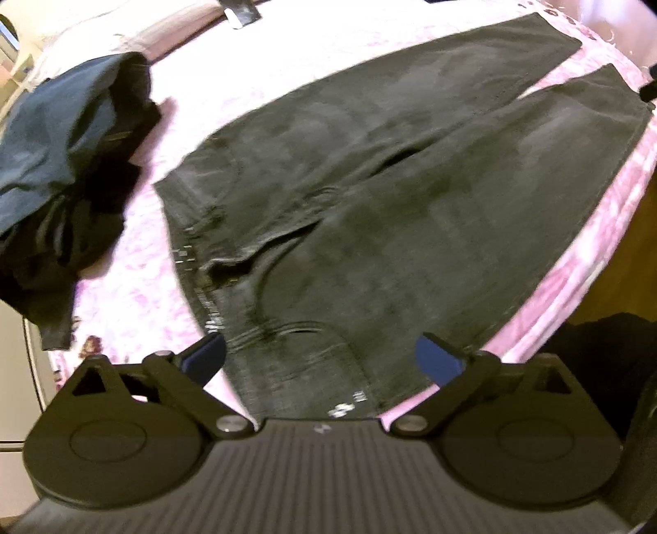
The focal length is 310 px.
What is the distance between the camera and the trousers at (389,197)?

29.0 centimetres

what is the distance from camera to pixel (115,196) minus the distance to pixel (162,334)

8.3 centimetres

In terms of distance from the camera, does pixel (378,97) exceed pixel (264,226)? (yes/no)

Yes

camera to pixel (497,314) distance pls

25.9 centimetres

Give me the depth of pixel (303,120).

39.4 centimetres

Need depth of pixel (214,320) from the camera.

30.6 centimetres

Work out how far pixel (214,320) is from the trousers at (389,197).

21.8 centimetres

